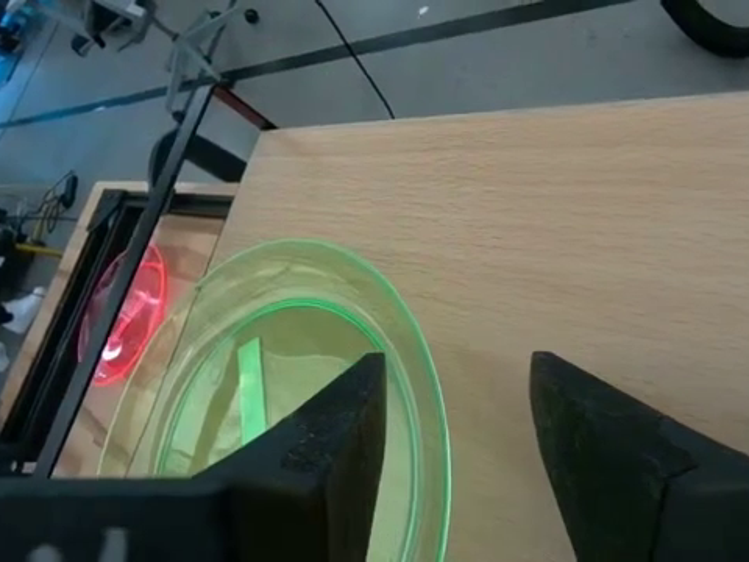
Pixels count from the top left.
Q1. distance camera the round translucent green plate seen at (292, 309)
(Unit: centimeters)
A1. ~18.2 centimetres

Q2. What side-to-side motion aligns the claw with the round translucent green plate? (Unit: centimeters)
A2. left by 5.5 centimetres

